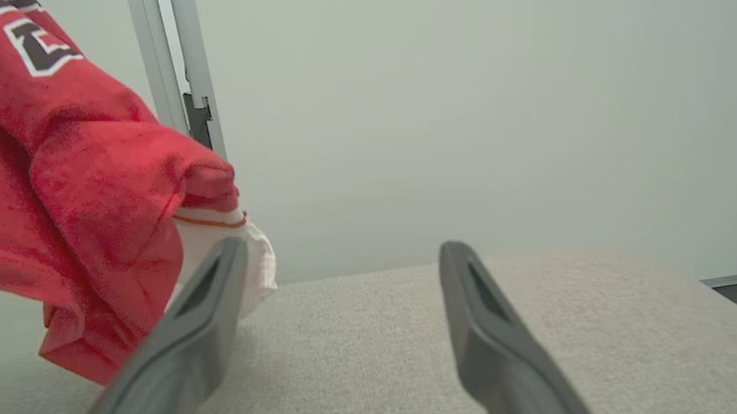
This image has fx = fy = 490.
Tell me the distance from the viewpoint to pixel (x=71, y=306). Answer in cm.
Approximately 19.7 centimeters
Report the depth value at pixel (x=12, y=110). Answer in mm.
Approximately 171 millimeters
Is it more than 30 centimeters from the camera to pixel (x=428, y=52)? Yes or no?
Yes
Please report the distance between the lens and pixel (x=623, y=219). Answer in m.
Approximately 0.831 meters
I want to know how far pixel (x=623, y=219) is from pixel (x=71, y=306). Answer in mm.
Approximately 843 millimeters
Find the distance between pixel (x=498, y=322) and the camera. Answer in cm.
Approximately 8.3 centimeters
